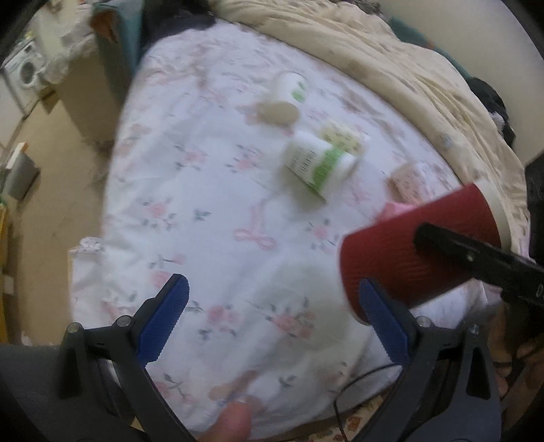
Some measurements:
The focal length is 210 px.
> How far away does the red ribbed paper cup at x=418, y=248 sit from the point where this was shot?
(A) 3.8 cm
(B) 6.2 cm
(C) 10.1 cm
(D) 16.4 cm
C
> Please report the distance between the lens and the floral bedsheet at x=211, y=190.
(A) 24.2 cm
(B) 52.8 cm
A
> Say the depth of point x=240, y=251.
(A) 47.7 cm
(B) 10.1 cm
(C) 21.9 cm
C
> Where along the depth axis is point x=272, y=282, counting from the camera?
(A) 21.4 cm
(B) 32.2 cm
A
> distance camera point x=395, y=102
(A) 39.7 cm
(B) 27.8 cm
(C) 19.4 cm
A
> How far away from the viewer does point x=230, y=43 sit?
(A) 72.8 cm
(B) 40.2 cm
(C) 131.9 cm
(D) 239.0 cm
B
> What distance separates point x=121, y=308 from the camera?
(A) 14.7 cm
(B) 30.6 cm
(C) 63.6 cm
A
> please estimate depth for point x=306, y=152
(A) 105.3 cm
(B) 23.5 cm
(C) 49.7 cm
B
